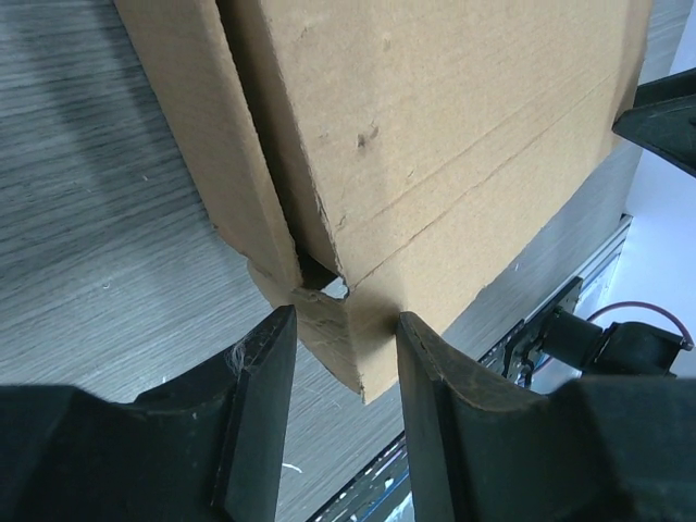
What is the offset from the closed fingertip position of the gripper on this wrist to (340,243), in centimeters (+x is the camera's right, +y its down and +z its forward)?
(0.0, -2.3, -2.7)

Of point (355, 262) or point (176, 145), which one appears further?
point (176, 145)

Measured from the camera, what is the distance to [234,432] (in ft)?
0.236

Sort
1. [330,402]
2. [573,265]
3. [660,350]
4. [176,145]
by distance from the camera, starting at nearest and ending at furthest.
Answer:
1. [176,145]
2. [330,402]
3. [660,350]
4. [573,265]

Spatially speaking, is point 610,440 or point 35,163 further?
point 35,163

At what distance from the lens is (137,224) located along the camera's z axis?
0.511 feet

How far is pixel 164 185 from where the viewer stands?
15.7 centimetres

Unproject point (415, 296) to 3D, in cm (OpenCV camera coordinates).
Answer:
(2.5, 1.2, 15.8)

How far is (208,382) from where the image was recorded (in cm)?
8.1

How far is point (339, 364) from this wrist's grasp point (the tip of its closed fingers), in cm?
2.1

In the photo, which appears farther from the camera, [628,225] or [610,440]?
[628,225]

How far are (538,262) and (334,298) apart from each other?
1.348ft

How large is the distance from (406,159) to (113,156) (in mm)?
97

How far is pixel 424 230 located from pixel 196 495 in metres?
0.109

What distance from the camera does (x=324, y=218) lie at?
4.61 inches

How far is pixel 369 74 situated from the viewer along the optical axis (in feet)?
0.364

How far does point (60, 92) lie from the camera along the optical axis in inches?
4.94

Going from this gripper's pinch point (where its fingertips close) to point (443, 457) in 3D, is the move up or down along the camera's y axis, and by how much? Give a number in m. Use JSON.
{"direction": "down", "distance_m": 0.017}

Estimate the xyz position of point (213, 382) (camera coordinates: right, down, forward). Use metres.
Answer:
(-0.026, 0.023, 0.082)

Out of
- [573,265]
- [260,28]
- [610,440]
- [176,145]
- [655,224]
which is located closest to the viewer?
[610,440]

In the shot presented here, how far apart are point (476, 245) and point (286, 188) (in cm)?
9.5

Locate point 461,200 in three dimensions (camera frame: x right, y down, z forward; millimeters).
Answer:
(42, -23, 159)

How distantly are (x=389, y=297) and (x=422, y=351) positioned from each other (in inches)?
1.82

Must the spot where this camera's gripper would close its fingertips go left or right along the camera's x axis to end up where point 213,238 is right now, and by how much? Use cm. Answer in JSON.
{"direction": "left", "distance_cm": 5.5}

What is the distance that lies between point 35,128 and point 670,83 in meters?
0.324

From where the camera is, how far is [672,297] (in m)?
0.735

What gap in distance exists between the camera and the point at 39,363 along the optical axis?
15.0 centimetres
